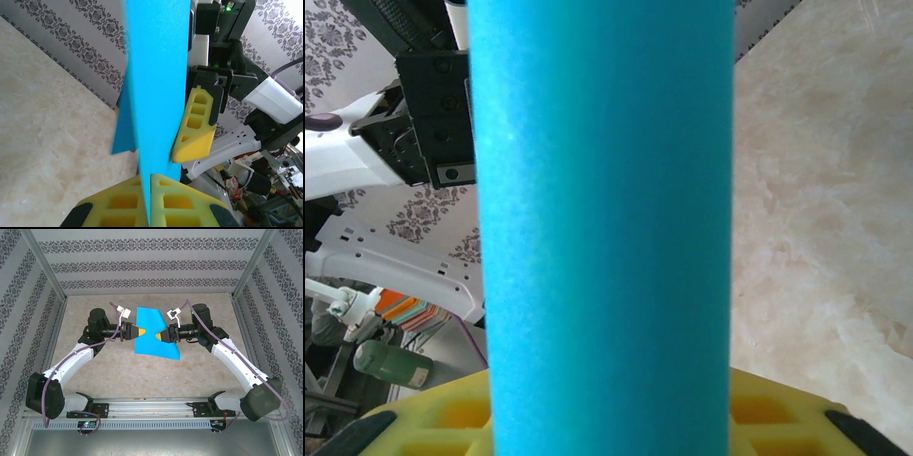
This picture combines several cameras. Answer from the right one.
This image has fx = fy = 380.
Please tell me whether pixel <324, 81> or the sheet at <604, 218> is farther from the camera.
pixel <324, 81>

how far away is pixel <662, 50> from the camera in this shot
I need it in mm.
45

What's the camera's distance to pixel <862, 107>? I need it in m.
0.435

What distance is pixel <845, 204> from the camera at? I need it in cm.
38.8

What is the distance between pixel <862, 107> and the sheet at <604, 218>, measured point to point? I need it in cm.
51.2

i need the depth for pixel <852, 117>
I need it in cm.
43.8

